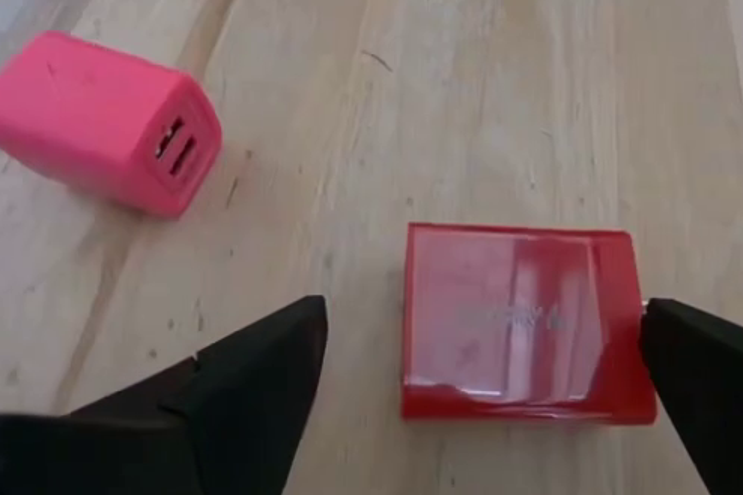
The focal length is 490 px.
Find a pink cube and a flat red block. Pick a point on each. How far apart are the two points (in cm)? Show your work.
Pink cube: at (94, 121), depth ~ 11.0 cm
Flat red block: at (522, 340), depth ~ 10.5 cm
Offset across the image ~ 10.8 cm
Depth offset = 11.0 - 10.5 = 0.5 cm
Total distance = sqrt(offset across the image**2 + depth offset**2) = sqrt(10.8**2 + 0.5**2) = 10.8 cm
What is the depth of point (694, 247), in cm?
14.2
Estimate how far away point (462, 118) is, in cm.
15.5
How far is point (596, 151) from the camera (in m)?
0.153
